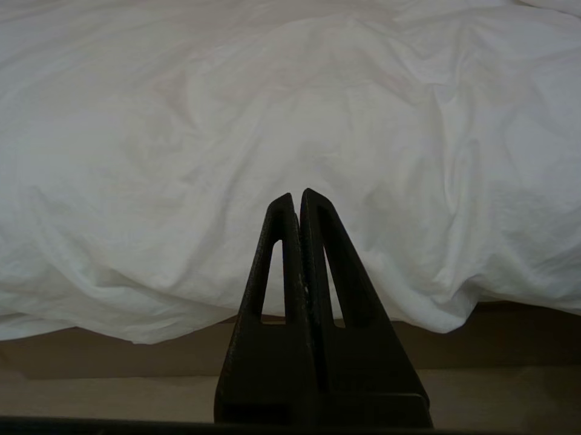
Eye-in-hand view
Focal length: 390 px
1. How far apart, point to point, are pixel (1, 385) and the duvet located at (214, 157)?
Approximately 855 mm
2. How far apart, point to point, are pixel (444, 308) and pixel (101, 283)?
Approximately 384 mm
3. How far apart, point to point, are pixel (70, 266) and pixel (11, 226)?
Approximately 80 mm
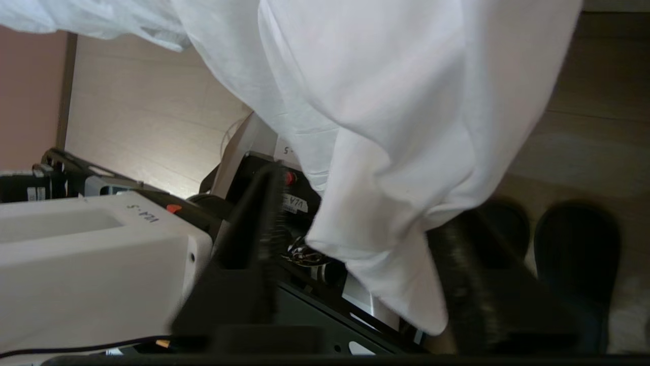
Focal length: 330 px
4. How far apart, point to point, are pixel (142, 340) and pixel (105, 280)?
Approximately 75 mm
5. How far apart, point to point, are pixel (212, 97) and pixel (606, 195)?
Approximately 1117 mm
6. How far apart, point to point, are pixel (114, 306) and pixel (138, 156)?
Approximately 1396 mm
